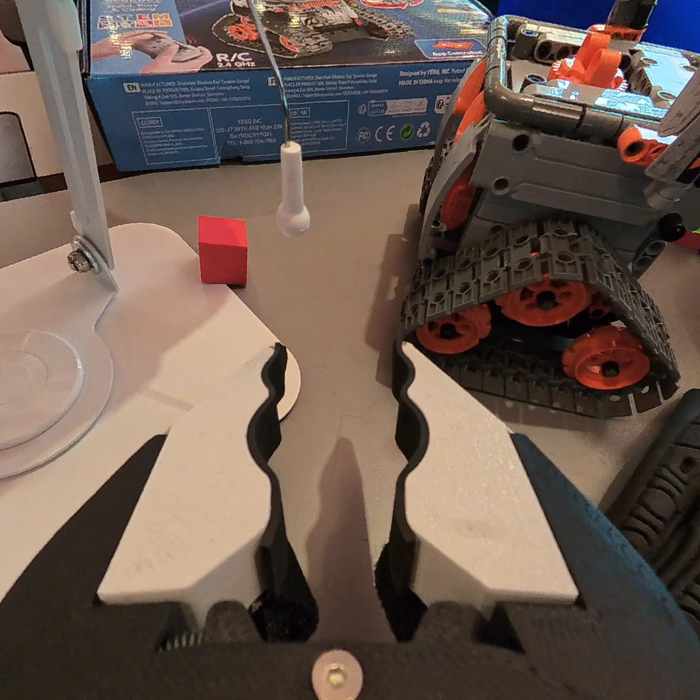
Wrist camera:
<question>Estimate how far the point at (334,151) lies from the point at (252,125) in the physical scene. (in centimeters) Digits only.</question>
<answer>6.4</answer>
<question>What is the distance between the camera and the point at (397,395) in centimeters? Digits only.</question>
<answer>13.3</answer>
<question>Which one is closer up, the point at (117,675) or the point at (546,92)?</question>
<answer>point at (117,675)</answer>
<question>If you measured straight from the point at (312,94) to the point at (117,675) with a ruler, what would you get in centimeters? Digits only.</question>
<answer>33.0</answer>
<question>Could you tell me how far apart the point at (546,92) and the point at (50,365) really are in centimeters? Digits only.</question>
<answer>22.6</answer>
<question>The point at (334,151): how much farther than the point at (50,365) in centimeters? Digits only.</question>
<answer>14.7</answer>
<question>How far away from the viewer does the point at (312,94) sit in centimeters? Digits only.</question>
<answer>29.9</answer>
